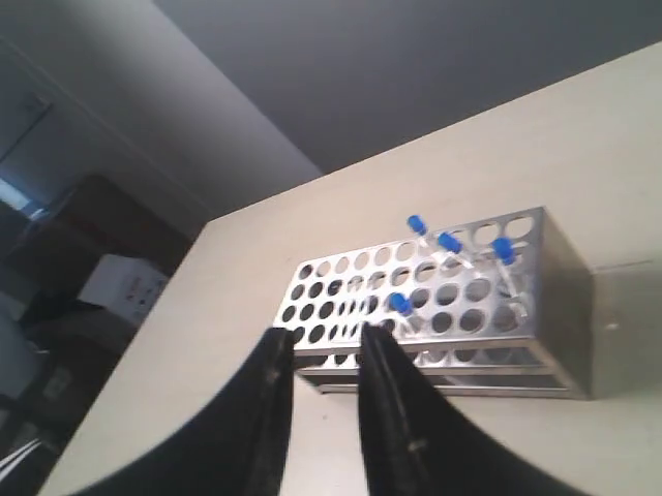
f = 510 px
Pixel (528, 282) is 0.083 metres above the tabletop.
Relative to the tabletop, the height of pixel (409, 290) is 0.084 metres.
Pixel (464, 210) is 0.000 metres above the tabletop.
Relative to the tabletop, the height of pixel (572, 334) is 0.030 metres.
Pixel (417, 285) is 0.085 metres above the tabletop.
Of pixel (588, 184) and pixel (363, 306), pixel (588, 184) is lower.
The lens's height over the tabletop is 0.341 metres.
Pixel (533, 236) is 0.086 metres above the tabletop.
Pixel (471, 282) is 0.083 metres above the tabletop.
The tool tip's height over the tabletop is 0.267 metres.
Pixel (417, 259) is 0.086 metres above the tabletop.
